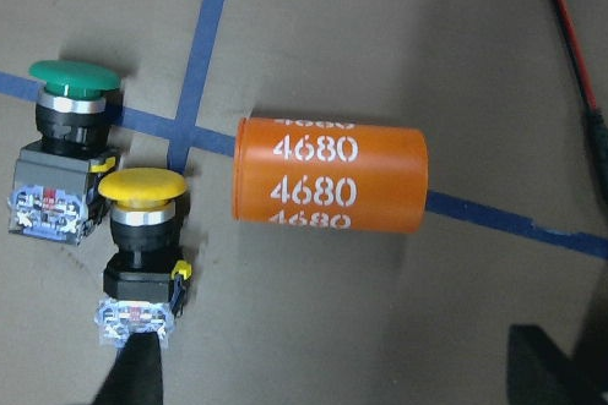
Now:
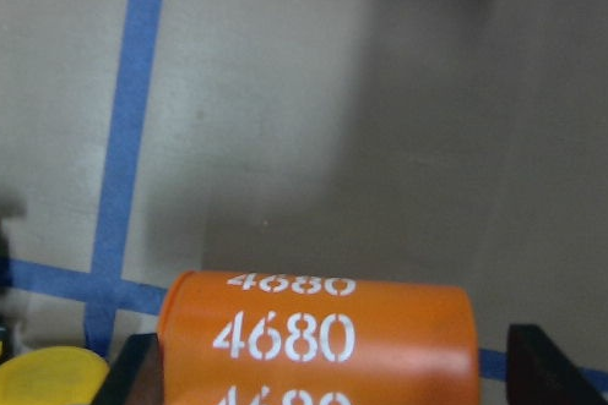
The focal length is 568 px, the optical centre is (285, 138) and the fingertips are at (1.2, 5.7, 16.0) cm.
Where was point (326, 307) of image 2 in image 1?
[339, 133]
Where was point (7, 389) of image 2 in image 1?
[123, 178]
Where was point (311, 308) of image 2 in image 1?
[330, 134]
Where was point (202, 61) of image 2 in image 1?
out of view
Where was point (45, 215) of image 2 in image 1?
[149, 78]
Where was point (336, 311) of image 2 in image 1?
[345, 135]
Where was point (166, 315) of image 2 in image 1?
[240, 135]
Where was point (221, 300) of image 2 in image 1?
[274, 129]
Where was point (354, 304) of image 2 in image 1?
[356, 132]
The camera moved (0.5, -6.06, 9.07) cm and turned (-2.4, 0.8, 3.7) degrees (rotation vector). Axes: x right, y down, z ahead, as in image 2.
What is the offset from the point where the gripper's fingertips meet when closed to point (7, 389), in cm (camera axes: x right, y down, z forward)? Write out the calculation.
Match in image 1: (123, 178)
Lens distortion: small
Without the rotation = (123, 178) rotated by (2.4, -0.8, -3.7) degrees = (117, 165)
Disparity in y = 165 - 389 = -224 px
Pixels from centre = 165 - 138 = 27 px
Depth = (focal length × move down - pixels from centre × move ahead) / disparity = (568 × (-6.06) - 27 × 9.07) / (-224) = (-3442.08 - 244.89) / (-224) = -3686.97 / (-224) = 16.5 cm
Right of the camera = (x - centre x) × depth / focal length = (7 - 285) × 16.5 / 568 = -8.1 cm
Down from the camera = (y - centre y) × depth / focal length = (389 - 138) × 16.5 / 568 = 7.3 cm
From the fingertips = (right, down, depth) - fingertips = (-8.1, 7.3, 16.5) - (1.2, 5.7, 16.0) = (-9.3, 1.6, 0.5) cm
If I closed now, would that point be between the fingertips? no
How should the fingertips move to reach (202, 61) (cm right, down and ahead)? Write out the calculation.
Match in image 1: out of view, so can't triangulate
Depth ≈ 17.3 cm
Right of the camera = (x - centre x) × depth / focal length = (202 - 285) × 17.3 / 568 = -2.5 cm
Down from the camera = (y - centre y) × depth / focal length = (61 - 138) × 17.3 / 568 = -2.3 cm
From the fingertips = (right, down, depth) - fingertips = (-2.5, -2.3, 17.3) - (1.2, 5.7, 16.0) = (-3.7, -8.0, 1.3) cm
If I closed now, would that point be between the fingertips? no
